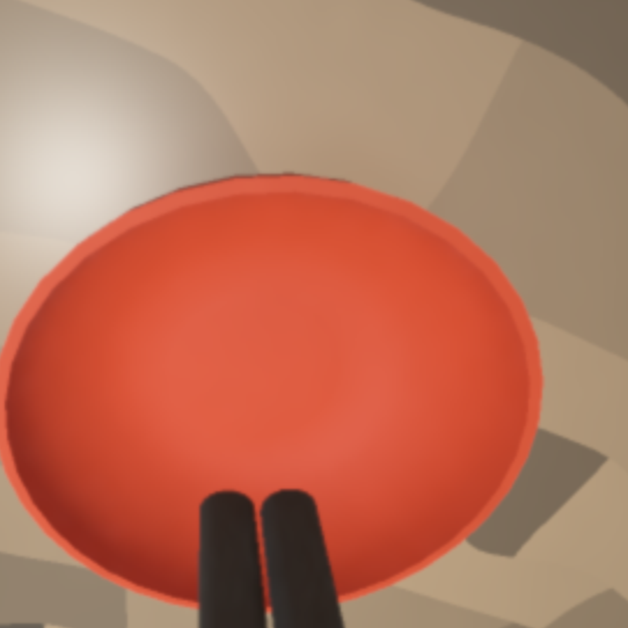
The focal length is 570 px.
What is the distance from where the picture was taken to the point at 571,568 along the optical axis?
24.4 centimetres

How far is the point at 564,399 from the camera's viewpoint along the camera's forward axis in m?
0.20

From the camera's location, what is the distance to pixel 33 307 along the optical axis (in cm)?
11.4

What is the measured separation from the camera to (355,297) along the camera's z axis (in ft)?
0.55

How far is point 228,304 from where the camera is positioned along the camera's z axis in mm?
161

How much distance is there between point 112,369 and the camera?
16.0 centimetres

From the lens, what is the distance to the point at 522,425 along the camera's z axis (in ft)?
0.50

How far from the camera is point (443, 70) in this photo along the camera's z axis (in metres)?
0.15
